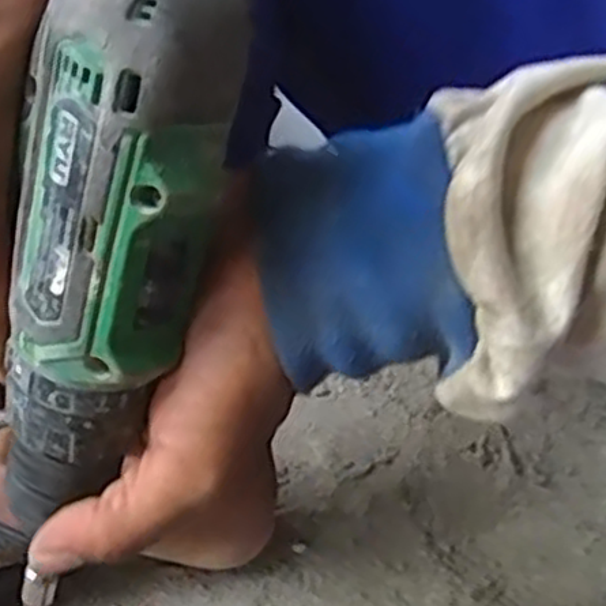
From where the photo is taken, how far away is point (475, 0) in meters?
0.347

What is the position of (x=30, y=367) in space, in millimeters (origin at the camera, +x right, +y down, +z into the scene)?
(-79, 19, 244)

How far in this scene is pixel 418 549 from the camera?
1.681 ft

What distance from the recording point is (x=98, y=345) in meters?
0.234

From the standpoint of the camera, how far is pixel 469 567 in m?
0.511

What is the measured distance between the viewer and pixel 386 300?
245mm

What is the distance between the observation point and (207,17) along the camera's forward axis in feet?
0.667

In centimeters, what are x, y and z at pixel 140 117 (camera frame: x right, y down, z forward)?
(-3.9, -4.3, 20.5)

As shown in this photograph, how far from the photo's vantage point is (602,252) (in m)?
0.238

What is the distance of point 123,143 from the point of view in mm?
208

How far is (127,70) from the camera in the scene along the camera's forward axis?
0.659 ft
